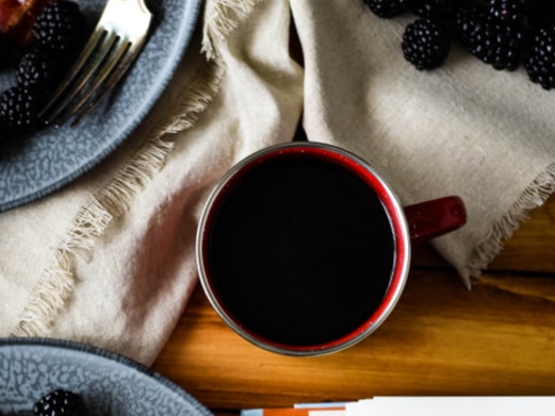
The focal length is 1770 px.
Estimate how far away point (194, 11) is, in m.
0.764
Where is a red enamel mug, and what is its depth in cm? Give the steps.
Position in the image: (309, 247)
Edges: (197, 269), (464, 216)
Apparent size = sqrt((464 - 197)^2 + (269 - 216)^2) = 272 px
True size: about 11.4 cm
Depth = focal length * true size / apparent size = 1770 * 11.4 / 272 = 74.2 cm
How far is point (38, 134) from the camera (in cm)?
76.9
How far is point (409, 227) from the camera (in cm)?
73.0
